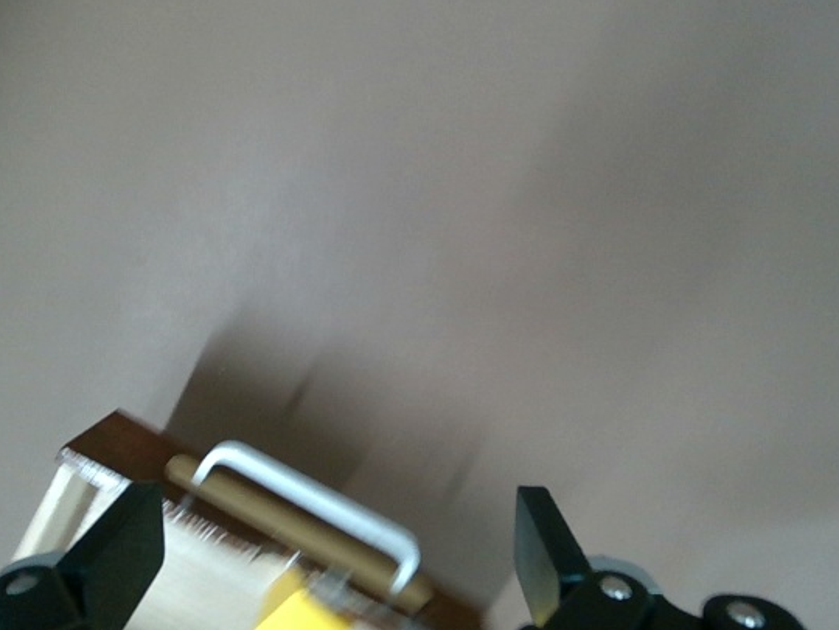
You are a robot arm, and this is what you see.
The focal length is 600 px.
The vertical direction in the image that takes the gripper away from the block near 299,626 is up.
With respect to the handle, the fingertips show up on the right side of the frame.
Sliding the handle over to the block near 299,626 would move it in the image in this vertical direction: down.
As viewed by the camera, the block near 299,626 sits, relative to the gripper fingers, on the left.
